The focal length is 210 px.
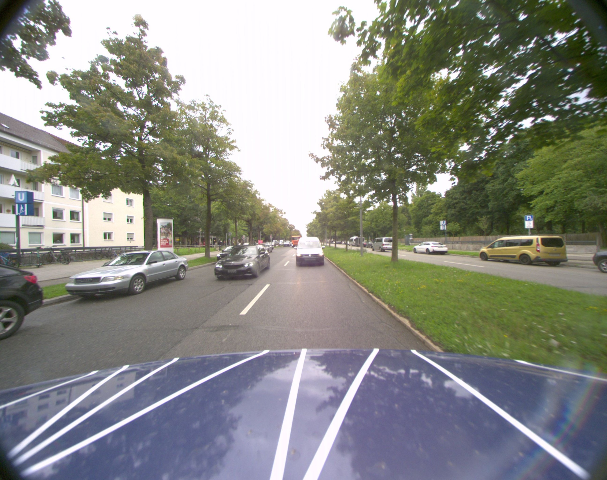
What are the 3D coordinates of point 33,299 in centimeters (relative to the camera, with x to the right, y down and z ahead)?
(-529, 111, 416)

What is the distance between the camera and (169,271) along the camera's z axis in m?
8.65

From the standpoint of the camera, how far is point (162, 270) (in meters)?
8.21

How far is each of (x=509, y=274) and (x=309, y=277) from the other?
9246mm

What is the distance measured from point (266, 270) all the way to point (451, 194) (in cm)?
5256

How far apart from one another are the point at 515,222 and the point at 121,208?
292 feet

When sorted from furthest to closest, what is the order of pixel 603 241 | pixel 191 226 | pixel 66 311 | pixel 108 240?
pixel 191 226
pixel 108 240
pixel 603 241
pixel 66 311

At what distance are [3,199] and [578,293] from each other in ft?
137

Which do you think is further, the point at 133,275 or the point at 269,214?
the point at 269,214

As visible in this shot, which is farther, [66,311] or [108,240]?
[108,240]

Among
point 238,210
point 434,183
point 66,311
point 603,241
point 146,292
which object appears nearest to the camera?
point 66,311

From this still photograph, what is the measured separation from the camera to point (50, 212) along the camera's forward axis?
24710mm

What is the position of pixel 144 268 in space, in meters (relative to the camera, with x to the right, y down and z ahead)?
(-5.63, 0.91, 7.47)

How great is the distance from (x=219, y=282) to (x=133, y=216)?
38779 mm

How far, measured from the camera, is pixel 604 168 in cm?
2031

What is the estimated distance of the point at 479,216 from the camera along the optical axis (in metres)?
45.2

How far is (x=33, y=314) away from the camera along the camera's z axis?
4185mm

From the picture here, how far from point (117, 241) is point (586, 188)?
5791cm

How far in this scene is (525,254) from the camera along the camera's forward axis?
13.1m

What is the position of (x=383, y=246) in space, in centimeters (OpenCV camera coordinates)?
(1040, 60, 2805)

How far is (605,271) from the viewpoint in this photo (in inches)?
387

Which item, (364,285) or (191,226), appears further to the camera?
(191,226)

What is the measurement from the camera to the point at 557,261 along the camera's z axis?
12.4 metres
